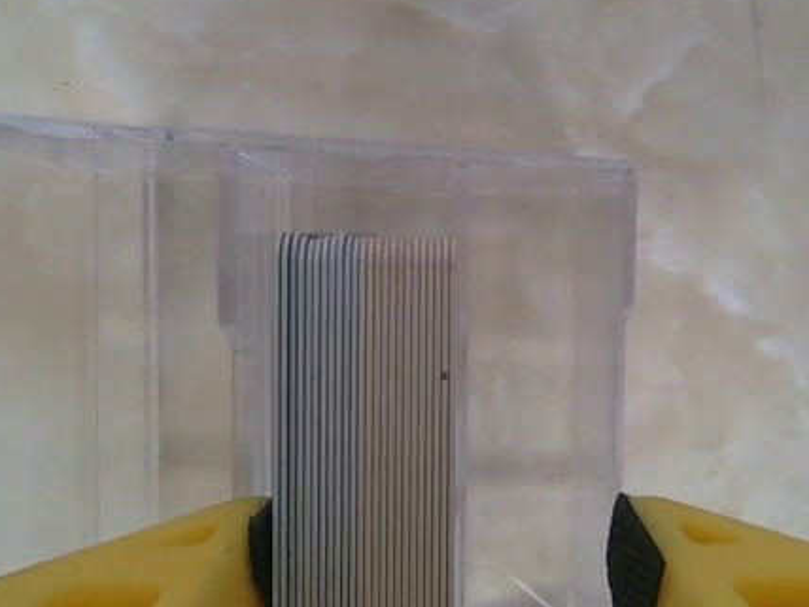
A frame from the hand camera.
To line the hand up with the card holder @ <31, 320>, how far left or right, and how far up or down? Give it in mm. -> Left 76 millimeters; up 3 millimeters.
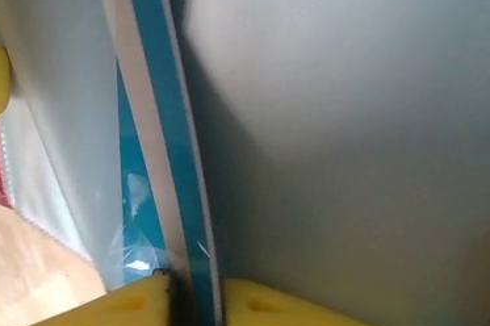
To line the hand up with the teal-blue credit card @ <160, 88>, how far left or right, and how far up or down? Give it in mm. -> Left 6 millimeters; up 37 millimeters.
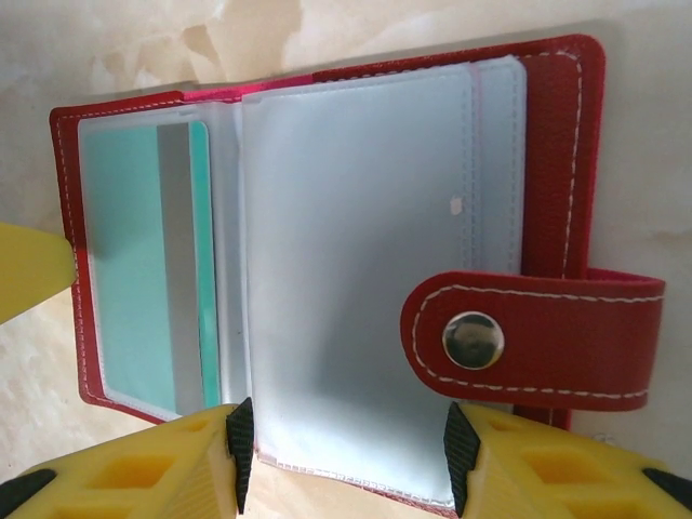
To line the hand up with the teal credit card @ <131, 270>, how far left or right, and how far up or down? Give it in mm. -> Left 67 millimeters; up 13 millimeters.
